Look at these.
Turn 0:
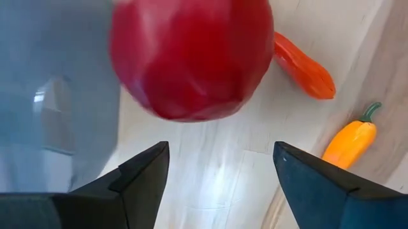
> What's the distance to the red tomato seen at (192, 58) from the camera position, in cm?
roughly 6.8 centimetres
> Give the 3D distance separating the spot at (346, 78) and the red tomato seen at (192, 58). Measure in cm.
roughly 9.9 centimetres
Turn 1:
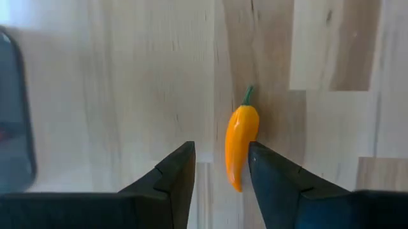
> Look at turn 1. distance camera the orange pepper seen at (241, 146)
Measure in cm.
roughly 12.0 centimetres
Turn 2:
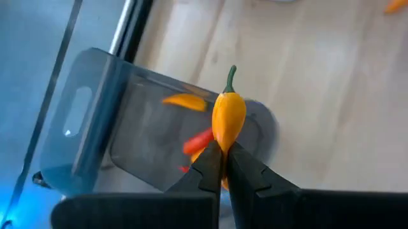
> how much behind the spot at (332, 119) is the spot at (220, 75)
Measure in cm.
roughly 3.7 centimetres
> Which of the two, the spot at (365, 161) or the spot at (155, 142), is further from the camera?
the spot at (155, 142)
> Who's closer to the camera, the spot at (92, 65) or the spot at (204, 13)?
the spot at (92, 65)
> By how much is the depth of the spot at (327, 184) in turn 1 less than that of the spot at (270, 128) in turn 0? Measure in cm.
7.3 centimetres
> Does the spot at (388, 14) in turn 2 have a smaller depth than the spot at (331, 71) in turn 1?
no
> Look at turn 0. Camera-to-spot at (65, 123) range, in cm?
roughly 15.6 centimetres
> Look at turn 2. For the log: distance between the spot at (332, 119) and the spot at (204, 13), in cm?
roughly 18.3 centimetres
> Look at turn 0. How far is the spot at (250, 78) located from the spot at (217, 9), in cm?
roughly 2.7 centimetres
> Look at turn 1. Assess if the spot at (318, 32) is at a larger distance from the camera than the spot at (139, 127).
no
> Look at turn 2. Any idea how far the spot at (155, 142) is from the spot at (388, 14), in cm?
roughly 27.1 centimetres
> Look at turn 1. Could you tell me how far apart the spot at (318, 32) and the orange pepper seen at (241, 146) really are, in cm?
roughly 7.8 centimetres
